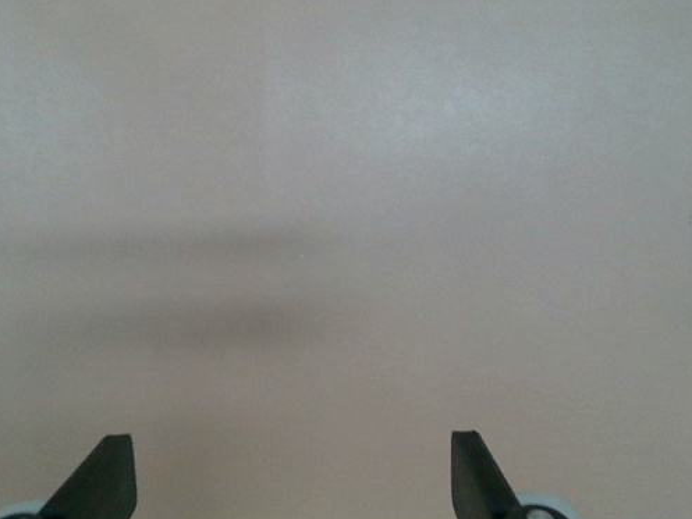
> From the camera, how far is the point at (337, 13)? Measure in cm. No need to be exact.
56 centimeters
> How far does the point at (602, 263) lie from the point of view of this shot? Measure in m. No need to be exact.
0.62 meters
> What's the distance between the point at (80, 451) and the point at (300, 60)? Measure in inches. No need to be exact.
21 inches
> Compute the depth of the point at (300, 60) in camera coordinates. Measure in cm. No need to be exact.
57 centimeters
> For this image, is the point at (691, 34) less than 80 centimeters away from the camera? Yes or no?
Yes
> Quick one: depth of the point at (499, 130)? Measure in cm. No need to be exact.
59 centimeters
